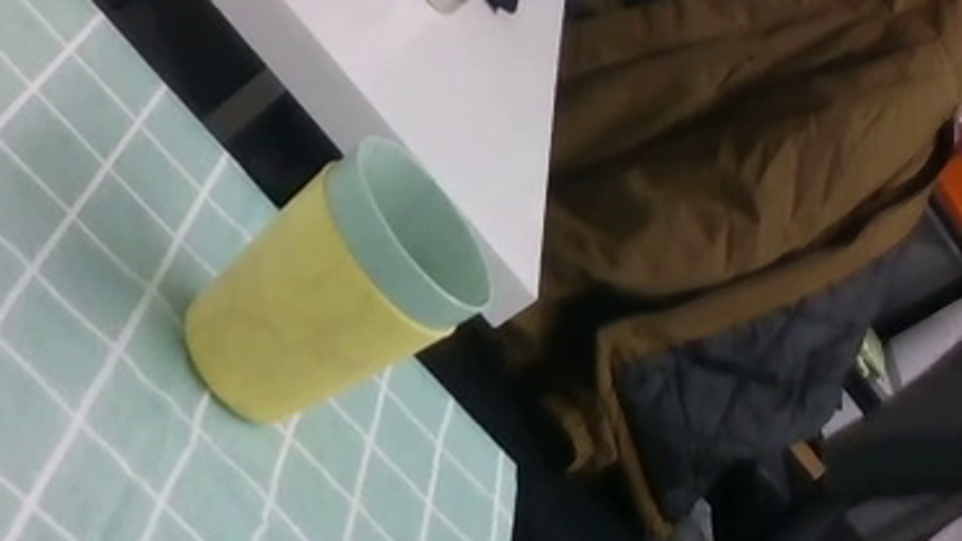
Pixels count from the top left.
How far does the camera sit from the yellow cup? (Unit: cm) About 55.1 centimetres.
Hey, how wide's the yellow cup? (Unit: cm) Maybe 6.9 centimetres.
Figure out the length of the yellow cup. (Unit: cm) Roughly 11.7 centimetres.
